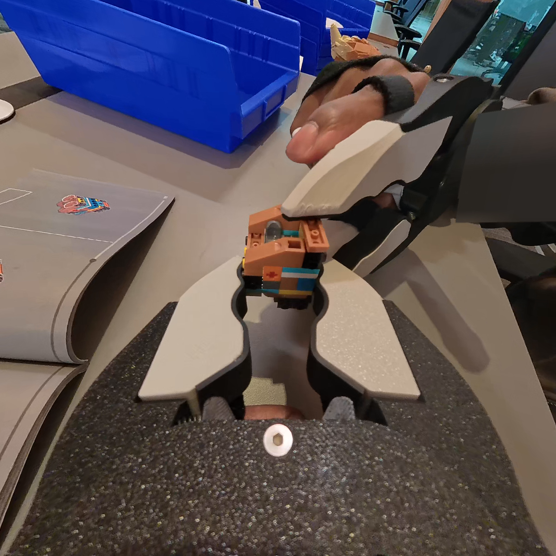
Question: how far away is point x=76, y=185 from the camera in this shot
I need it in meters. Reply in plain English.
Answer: In camera coordinates, point x=76, y=185 has a depth of 0.222 meters.

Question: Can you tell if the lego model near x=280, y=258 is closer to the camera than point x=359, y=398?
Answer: No

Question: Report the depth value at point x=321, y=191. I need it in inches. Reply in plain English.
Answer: Point x=321, y=191 has a depth from the camera of 3.7 inches.

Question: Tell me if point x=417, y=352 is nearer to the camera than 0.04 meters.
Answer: No

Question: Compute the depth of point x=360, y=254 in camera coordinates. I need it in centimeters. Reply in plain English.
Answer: Point x=360, y=254 lies at roughly 14.3 centimeters from the camera.

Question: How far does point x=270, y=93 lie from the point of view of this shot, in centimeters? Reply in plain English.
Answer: Seen from the camera, point x=270, y=93 lies at a depth of 30.2 centimeters.

